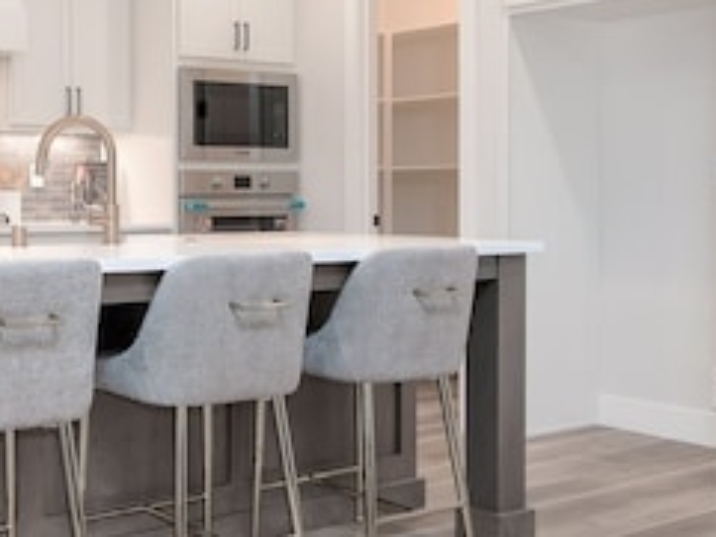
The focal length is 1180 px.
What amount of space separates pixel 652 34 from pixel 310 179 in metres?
1.79

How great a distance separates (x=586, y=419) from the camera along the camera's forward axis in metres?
5.64

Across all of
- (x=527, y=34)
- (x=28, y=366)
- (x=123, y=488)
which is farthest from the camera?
(x=527, y=34)

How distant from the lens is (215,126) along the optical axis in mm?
5787

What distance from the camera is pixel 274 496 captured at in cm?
372

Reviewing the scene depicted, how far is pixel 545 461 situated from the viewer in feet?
16.1

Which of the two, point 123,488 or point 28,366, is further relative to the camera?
point 123,488

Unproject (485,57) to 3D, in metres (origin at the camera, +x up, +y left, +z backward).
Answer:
(0.92, -0.55, -5.24)

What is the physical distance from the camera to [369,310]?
3.20m

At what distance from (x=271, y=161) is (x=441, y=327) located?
112 inches

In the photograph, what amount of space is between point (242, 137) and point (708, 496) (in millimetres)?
2666

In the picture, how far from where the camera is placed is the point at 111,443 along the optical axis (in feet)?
10.8

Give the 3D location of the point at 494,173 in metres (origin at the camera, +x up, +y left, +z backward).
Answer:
(0.42, -0.57, -5.22)

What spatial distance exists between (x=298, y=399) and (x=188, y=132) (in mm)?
2286

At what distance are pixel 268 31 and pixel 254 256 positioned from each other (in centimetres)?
337

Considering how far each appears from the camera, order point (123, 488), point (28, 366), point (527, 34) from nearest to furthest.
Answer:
point (28, 366), point (123, 488), point (527, 34)

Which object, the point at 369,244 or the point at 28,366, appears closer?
the point at 28,366

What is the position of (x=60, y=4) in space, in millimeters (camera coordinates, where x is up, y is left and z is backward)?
(1289, 1445, -5561)

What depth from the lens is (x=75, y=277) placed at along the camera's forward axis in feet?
8.22

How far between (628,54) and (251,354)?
10.4ft

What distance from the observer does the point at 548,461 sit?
4.92 meters

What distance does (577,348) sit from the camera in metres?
5.58
